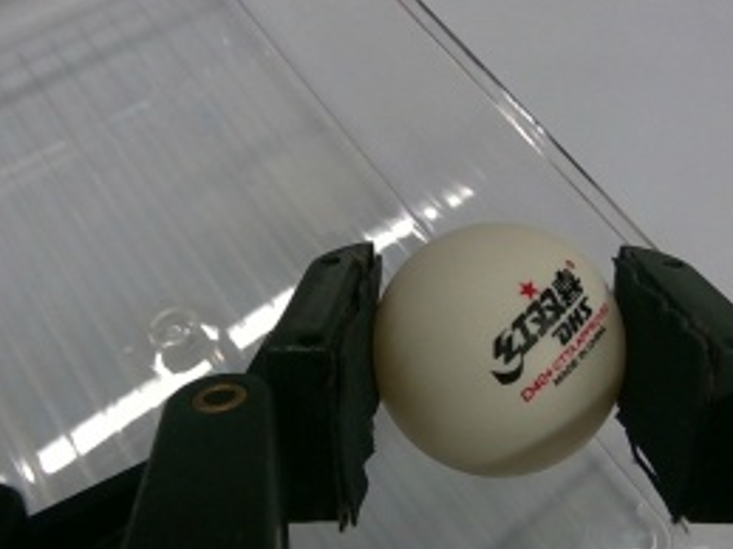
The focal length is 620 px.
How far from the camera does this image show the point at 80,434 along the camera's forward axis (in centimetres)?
17.1

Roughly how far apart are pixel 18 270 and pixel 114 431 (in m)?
0.057

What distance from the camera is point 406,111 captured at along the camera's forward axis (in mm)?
207

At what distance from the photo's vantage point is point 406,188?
196 millimetres

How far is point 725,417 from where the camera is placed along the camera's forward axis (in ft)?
0.225

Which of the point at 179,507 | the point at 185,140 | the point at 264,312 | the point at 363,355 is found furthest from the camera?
the point at 185,140

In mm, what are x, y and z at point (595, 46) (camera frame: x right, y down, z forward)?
(84, -83, 216)

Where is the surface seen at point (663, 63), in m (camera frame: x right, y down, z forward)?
(0.109, -0.077, 0.213)

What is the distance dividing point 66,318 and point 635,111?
0.630 feet

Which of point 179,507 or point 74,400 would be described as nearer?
point 179,507

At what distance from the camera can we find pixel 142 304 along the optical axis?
0.604ft

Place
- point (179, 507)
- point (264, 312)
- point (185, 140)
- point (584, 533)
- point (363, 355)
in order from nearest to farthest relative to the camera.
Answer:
1. point (179, 507)
2. point (363, 355)
3. point (584, 533)
4. point (264, 312)
5. point (185, 140)

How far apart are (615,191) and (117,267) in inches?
6.15

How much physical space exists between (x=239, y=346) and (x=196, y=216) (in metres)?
0.044

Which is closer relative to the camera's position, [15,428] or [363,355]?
[363,355]

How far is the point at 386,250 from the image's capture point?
0.619 feet

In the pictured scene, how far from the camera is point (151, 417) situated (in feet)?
0.566

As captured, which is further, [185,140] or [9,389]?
[185,140]

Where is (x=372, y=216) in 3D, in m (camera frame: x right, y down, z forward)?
(0.002, -0.018, 0.193)

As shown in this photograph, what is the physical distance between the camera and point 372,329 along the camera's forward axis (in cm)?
9.5

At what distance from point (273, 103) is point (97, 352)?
9.4 cm

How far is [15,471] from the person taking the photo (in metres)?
0.169
